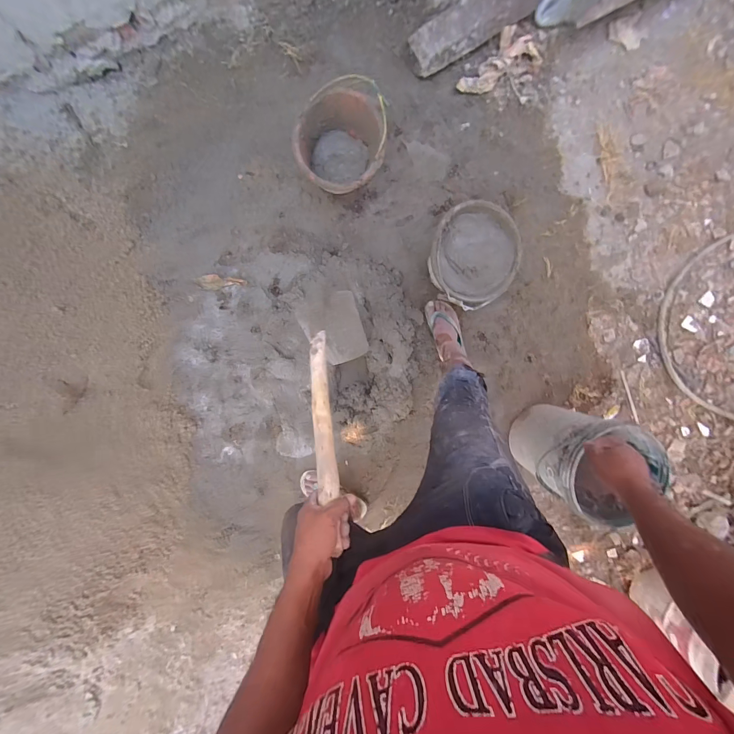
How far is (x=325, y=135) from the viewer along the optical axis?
3.839ft

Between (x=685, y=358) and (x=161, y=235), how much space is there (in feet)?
6.571

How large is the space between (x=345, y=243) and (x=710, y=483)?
1.722 m

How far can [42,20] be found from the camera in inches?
35.77

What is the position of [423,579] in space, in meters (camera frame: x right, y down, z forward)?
(0.052, 0.192, 0.307)

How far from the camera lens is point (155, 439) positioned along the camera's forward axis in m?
1.187

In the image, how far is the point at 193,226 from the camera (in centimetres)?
118.9

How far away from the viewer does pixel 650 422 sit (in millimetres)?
1335

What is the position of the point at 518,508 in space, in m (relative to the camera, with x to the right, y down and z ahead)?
(0.214, 0.199, 0.478)

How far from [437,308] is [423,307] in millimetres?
49

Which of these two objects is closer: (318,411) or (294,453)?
(318,411)

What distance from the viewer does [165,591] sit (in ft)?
4.079

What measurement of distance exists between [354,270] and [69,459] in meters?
1.097

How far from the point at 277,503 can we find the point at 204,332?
2.241ft

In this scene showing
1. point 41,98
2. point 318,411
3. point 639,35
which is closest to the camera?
point 318,411

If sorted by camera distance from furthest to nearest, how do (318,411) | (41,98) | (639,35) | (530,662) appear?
(639,35) > (41,98) > (318,411) > (530,662)

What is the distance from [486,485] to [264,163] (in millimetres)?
1254

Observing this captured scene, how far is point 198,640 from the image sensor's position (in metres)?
1.278

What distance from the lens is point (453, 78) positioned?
1.194 m

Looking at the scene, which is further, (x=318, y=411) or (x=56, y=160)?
(x=56, y=160)

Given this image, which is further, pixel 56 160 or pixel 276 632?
pixel 56 160

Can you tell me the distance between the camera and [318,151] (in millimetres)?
1172

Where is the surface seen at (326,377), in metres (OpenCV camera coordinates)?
(-0.085, 0.021, 0.708)
